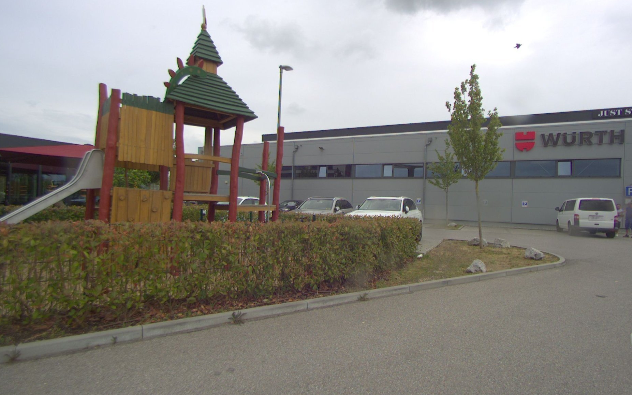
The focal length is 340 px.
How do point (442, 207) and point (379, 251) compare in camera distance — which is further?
point (442, 207)

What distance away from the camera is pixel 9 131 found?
1354cm

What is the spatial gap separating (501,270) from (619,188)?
1985 cm

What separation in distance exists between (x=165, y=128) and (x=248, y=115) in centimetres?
183

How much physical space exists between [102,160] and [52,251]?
125 inches

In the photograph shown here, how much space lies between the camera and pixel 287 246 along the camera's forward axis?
15.8 ft

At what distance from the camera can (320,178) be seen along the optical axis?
30.3 m

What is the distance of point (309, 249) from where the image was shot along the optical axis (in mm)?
5079

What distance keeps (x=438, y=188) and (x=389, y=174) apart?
4020 millimetres

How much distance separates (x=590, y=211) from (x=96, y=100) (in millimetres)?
21202

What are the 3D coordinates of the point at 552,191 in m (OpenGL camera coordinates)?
(15.91, 0.39, -22.36)

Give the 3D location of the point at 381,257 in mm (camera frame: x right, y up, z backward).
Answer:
(1293, -1138, -6579)

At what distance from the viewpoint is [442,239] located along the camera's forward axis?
13037 millimetres

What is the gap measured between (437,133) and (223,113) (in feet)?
70.0

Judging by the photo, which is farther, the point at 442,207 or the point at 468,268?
the point at 442,207

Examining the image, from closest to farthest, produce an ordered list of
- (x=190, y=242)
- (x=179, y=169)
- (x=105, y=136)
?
1. (x=190, y=242)
2. (x=105, y=136)
3. (x=179, y=169)

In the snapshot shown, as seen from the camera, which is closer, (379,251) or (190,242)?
(190,242)

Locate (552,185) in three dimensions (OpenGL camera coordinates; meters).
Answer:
(15.89, 0.81, -22.32)

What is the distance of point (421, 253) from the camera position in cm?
917

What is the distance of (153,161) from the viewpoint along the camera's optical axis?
258 inches

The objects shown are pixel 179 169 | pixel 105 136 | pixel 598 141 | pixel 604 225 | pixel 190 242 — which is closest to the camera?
pixel 190 242

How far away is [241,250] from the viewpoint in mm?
4617

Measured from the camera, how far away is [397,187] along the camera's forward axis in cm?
2703
